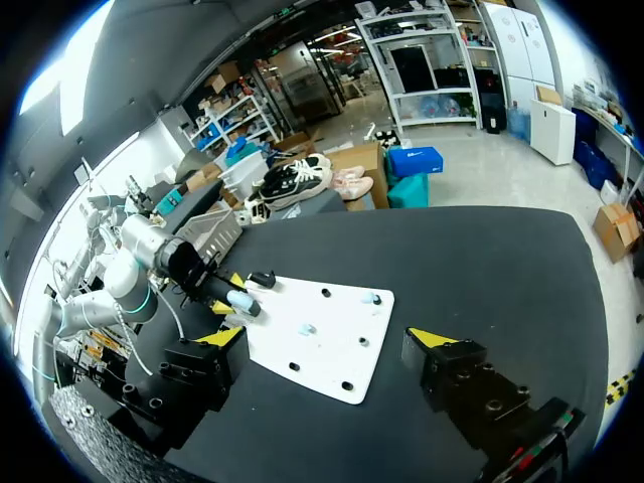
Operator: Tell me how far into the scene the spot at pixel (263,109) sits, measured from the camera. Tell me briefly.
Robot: The spot at pixel (263,109) is at a depth of 109.9 inches.
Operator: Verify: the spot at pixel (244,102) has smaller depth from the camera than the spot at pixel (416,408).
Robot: no
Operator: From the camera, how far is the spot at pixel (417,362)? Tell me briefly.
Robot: The spot at pixel (417,362) is at a depth of 3.1 inches.
